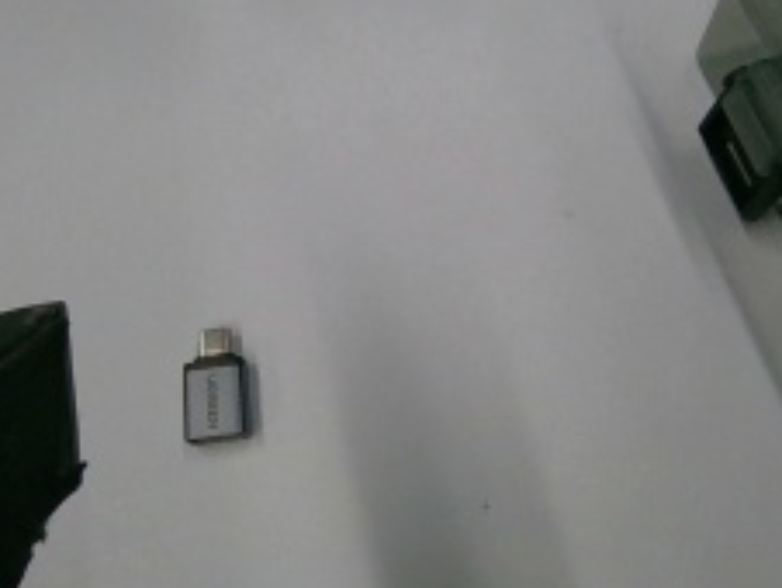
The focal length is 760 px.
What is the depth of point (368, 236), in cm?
19.1
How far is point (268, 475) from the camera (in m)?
0.171
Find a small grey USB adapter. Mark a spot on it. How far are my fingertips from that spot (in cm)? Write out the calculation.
Where the fingertips would meet: at (425, 313), depth: about 11.2 cm
Small grey USB adapter: at (216, 382), depth: about 17.3 cm
Forward = object depth - fingertip depth = 17.3 - 11.2 = 6.1 cm
Right of the fingertips: about -4.3 cm
Down from the fingertips: about 1.9 cm
Straight-line distance = sqrt(forward^2 + right^2 + down^2) = sqrt(6.1^2 + (-4.3)^2 + 1.9^2) = 7.7 cm
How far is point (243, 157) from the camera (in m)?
0.204
